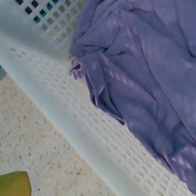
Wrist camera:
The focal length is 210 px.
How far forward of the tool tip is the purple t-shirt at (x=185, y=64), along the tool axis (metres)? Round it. 0.15 m
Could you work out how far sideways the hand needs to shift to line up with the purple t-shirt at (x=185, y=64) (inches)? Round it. 3 in to the right
